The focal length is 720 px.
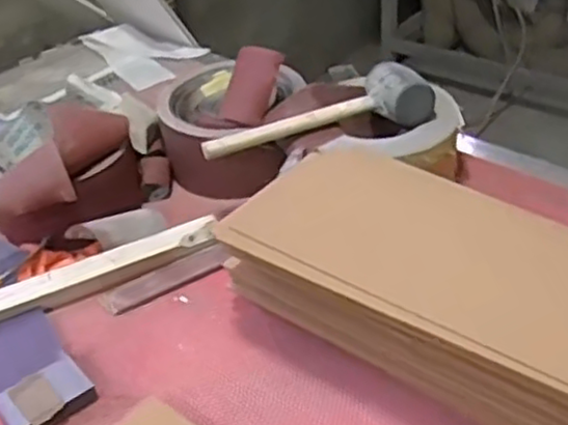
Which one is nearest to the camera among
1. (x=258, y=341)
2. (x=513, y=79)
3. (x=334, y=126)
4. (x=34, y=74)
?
(x=258, y=341)

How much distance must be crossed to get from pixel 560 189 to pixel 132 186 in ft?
2.249

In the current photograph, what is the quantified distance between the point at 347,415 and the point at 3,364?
1.459ft

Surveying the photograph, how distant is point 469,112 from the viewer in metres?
2.804

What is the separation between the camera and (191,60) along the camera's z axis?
162.9 centimetres

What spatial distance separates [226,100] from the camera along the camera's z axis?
3.724ft

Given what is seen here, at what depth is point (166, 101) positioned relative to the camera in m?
1.213

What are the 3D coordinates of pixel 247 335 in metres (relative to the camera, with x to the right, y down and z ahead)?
(-0.046, 0.160, 0.918)

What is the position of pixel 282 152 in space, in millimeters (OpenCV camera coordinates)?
(1, -88, 1107)

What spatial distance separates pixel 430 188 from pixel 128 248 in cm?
43.5

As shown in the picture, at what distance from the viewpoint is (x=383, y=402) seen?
2.674ft

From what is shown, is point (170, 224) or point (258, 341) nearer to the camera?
point (258, 341)

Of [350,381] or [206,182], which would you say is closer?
[350,381]

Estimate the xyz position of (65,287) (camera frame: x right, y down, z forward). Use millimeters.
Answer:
(-296, 106, 1001)

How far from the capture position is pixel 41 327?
0.969 m

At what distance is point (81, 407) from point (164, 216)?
35.5cm

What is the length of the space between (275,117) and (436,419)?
54.2 centimetres

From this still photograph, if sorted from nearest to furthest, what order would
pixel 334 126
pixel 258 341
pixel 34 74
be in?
pixel 258 341 → pixel 334 126 → pixel 34 74

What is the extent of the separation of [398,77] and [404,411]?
51.1 centimetres

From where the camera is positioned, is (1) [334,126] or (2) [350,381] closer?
(2) [350,381]

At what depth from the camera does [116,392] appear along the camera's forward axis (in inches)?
34.14

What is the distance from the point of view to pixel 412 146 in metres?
1.047

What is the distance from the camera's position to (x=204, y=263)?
1034 millimetres
